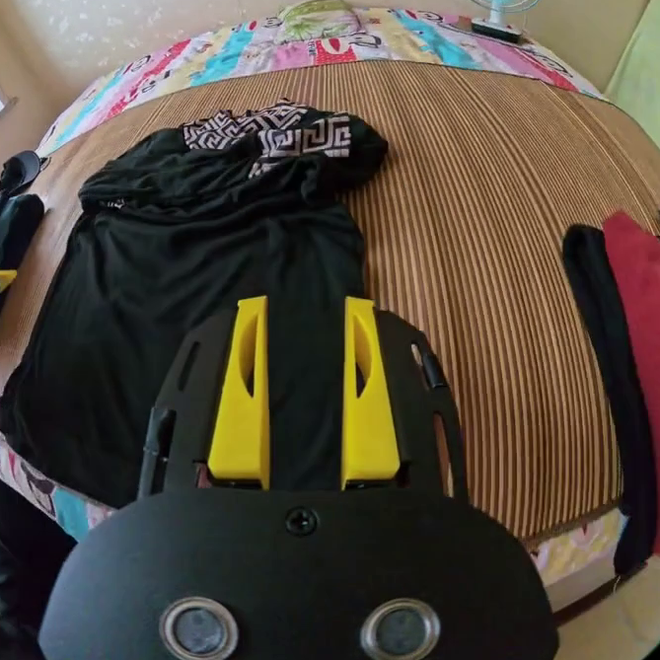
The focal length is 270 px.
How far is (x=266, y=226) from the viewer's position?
28.5 cm

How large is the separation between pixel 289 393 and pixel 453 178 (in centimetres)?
33.1

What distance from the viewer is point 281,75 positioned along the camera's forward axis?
468 mm

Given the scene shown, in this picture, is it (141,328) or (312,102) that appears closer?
(141,328)

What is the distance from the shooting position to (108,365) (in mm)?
242

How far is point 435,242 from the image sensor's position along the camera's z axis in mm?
273

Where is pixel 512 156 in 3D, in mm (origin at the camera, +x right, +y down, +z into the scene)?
(297, -262, 328)

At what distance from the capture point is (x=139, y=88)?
0.569m

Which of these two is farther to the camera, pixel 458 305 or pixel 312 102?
pixel 312 102

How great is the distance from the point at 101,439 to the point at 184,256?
22.6cm

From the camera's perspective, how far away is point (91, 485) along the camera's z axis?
0.644 ft

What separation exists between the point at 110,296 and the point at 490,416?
0.430m

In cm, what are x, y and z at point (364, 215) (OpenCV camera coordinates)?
(4.1, -12.8, 29.4)

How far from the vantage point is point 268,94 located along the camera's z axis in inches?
16.95

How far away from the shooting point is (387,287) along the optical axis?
0.862ft

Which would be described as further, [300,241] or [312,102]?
[312,102]

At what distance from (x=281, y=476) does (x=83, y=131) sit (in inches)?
45.28

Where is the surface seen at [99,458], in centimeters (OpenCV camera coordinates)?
(-23.7, 14.2, 20.8)

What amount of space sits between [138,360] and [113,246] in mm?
182

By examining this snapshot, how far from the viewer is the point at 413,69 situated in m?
0.444

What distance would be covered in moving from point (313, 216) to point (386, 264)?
0.094 metres
